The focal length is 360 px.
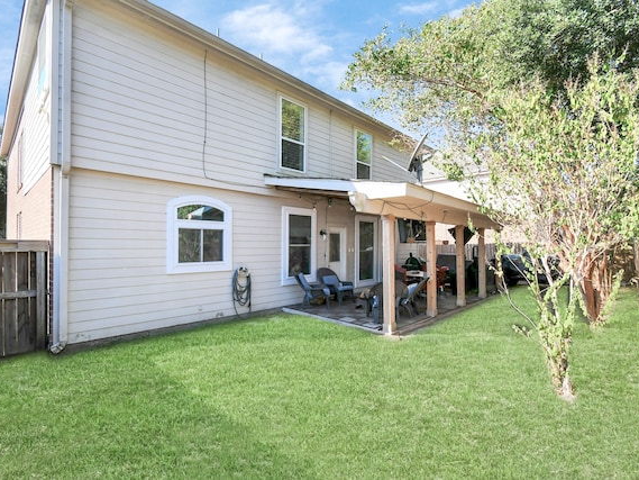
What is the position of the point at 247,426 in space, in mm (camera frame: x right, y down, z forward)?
(-612, 1580, 3031)

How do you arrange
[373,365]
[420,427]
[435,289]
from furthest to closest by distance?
[435,289] > [373,365] > [420,427]

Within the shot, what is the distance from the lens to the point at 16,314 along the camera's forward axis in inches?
192

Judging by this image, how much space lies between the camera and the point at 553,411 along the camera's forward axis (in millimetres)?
3329

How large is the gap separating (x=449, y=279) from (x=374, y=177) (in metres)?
3.89

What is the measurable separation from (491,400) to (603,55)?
5.42 meters

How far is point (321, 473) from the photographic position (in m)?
2.43

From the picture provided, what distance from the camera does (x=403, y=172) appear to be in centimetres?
1290

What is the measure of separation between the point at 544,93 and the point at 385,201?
263 cm

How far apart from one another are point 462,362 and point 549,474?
85.3 inches

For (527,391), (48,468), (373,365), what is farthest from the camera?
(373,365)

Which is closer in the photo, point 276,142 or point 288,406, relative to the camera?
point 288,406

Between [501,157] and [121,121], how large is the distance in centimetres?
555

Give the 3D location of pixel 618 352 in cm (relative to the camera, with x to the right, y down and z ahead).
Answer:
(391, 147, 482)

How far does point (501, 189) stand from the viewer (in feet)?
15.7

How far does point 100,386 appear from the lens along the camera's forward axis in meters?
3.85

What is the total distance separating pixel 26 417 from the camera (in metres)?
3.16

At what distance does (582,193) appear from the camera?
4.20 meters

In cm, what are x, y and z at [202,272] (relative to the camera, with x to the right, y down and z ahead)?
(-218, 61, 663)

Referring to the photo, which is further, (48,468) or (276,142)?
(276,142)

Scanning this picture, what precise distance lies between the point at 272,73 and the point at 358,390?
6.45 metres

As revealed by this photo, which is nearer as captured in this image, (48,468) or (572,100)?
(48,468)

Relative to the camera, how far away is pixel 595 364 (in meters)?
4.41
